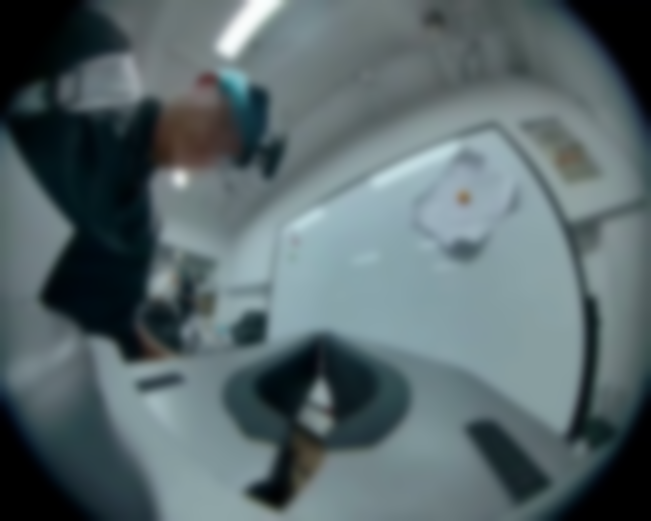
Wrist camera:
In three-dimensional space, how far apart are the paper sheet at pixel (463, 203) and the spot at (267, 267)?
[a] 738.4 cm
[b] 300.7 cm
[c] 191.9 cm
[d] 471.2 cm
[c]
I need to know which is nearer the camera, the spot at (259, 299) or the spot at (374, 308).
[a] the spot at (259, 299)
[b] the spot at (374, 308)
[b]
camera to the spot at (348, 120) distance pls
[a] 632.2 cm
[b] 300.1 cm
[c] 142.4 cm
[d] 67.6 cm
[c]
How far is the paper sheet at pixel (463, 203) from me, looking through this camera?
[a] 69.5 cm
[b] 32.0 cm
[b]
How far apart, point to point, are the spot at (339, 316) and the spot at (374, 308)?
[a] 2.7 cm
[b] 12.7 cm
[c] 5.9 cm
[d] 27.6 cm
[b]
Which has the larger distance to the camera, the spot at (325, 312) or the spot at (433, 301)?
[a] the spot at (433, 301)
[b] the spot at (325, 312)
[b]
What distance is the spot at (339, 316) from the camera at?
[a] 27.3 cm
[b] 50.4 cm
[b]
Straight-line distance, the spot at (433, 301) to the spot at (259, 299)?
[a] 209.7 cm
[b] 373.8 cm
[a]
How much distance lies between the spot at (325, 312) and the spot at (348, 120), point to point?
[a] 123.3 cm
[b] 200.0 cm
[b]
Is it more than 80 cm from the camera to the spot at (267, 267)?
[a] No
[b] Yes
[b]
